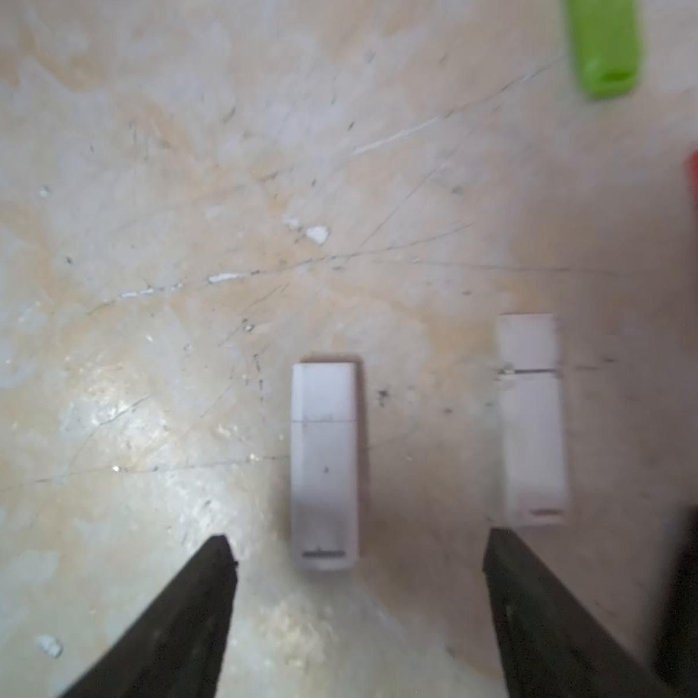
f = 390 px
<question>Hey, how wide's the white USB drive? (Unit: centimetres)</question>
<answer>2.2 cm</answer>
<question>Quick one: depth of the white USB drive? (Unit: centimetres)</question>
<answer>12.1 cm</answer>
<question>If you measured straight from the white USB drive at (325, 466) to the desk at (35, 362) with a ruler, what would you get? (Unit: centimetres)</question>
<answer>9.7 cm</answer>
